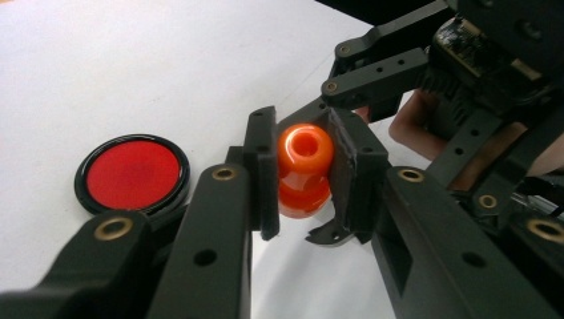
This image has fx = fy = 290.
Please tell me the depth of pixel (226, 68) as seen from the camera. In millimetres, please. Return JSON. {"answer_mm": 298}
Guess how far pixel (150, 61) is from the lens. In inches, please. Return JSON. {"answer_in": 11.0}
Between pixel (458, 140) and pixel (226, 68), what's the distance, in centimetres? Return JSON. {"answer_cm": 23.8}
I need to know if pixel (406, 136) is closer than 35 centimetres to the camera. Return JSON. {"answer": true}
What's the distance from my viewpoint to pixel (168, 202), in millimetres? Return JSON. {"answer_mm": 180}
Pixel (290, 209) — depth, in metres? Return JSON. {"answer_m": 0.112}
